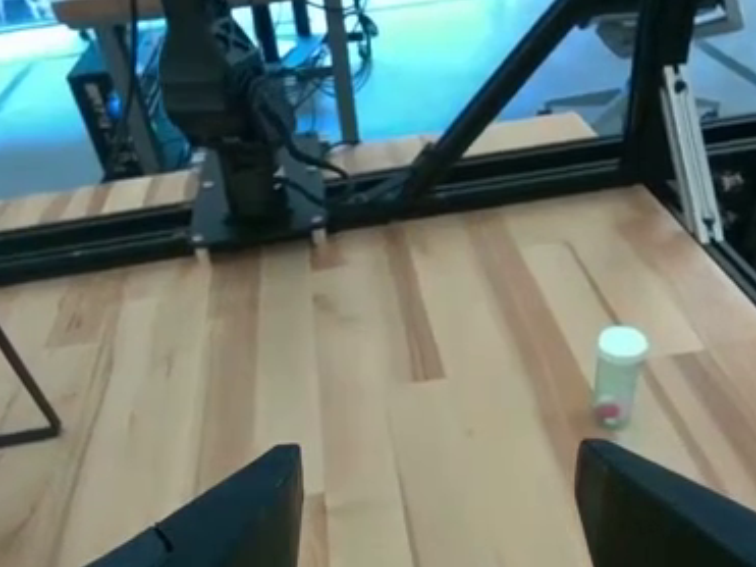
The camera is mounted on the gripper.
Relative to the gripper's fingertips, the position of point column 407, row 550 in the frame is lower.
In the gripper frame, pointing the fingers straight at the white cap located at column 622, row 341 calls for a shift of 127 mm right and 64 mm down.
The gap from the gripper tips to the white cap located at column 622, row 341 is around 295 mm.
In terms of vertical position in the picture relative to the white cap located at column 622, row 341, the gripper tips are further down.
